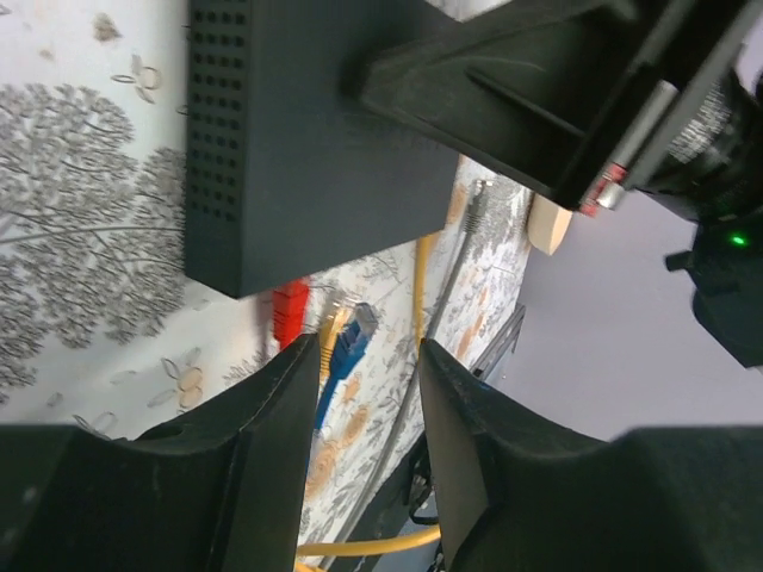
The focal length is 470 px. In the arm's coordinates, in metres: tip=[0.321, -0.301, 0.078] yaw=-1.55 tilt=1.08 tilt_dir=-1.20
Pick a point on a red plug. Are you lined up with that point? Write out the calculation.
Red plug: at (290, 297)
Going straight down, the gripper lands at: (234, 297)
Gap right in the image: about 0.012 m
Gap up in the image: about -0.002 m
Image right, in the arm's axes = (cos(yaw), sin(yaw)) = (cos(-1.55), sin(-1.55)) = (0.021, -1.000)
Image up, in the arm's axes = (-sin(yaw), cos(yaw)) = (1.000, 0.021)
Move = gap right * image right + gap up * image up = 0.012 * (0.021, -1.000) + (-0.002) * (1.000, 0.021) = (-0.002, -0.012) m
Goal = tip + move = (0.321, -0.301) + (-0.002, -0.012) = (0.319, -0.313) m
Length of the move = sqrt((-0.002)^2 + (-0.012)^2) = 0.012 m
Lined up (within 0.02 m)? 0.012 < 0.02, so yes
